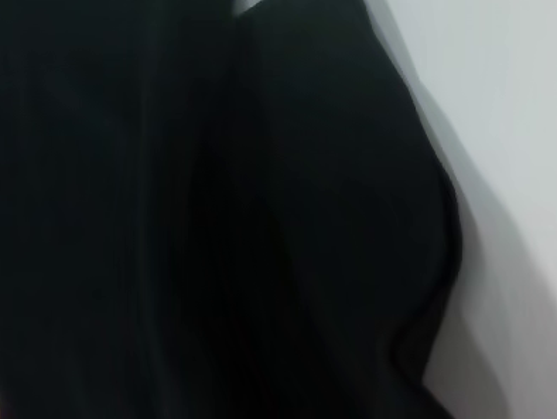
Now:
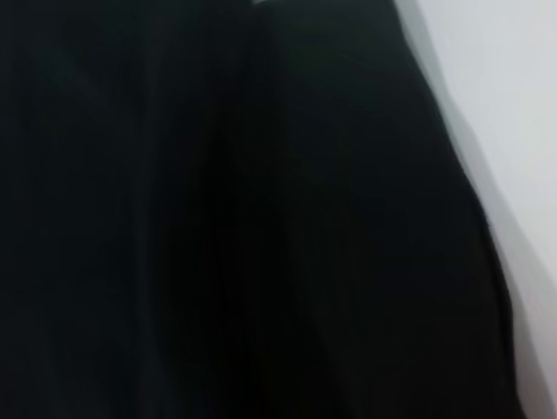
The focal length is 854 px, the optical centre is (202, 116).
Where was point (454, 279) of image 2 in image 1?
[437, 261]
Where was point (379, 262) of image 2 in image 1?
[367, 251]
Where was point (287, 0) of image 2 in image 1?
[264, 8]
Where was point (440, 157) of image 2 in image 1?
[414, 144]
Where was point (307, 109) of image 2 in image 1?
[290, 111]
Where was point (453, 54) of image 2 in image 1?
[420, 43]
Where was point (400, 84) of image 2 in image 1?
[372, 77]
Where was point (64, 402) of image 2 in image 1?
[94, 416]
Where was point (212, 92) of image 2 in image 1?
[199, 103]
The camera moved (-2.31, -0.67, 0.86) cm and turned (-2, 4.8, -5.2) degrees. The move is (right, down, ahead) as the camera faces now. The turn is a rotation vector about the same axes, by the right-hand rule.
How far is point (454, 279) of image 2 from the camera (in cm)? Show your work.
In image 1: (437, 261)
Lens distortion: small
With the camera's turn undone = (437, 261) rotated by (2, -4.8, 5.2) degrees = (348, 245)
Parallax in x = 348 - 454 = -106 px
Pixels from centre = 348 - 202 = 146 px
Depth = (focal length * move right - pixels from centre * move ahead) / parallax = (854 * (-2.31) - 146 * 0.86) / (-106) = (-1972.74 - 125.56) / (-106) = -2098.3 / (-106) = 19.8 cm
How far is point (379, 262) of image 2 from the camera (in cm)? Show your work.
In image 1: (367, 251)
Lens distortion: small
With the camera's turn undone = (367, 251) rotated by (2, -4.8, 5.2) degrees = (282, 230)
Parallax in x = 282 - 379 = -97 px
Pixels from centre = 282 - 202 = 80 px
Depth = (focal length * move right - pixels from centre * move ahead) / parallax = (854 * (-2.31) - 80 * 0.86) / (-97) = (-1972.74 - 68.8) / (-97) = -2041.54 / (-97) = 21.0 cm
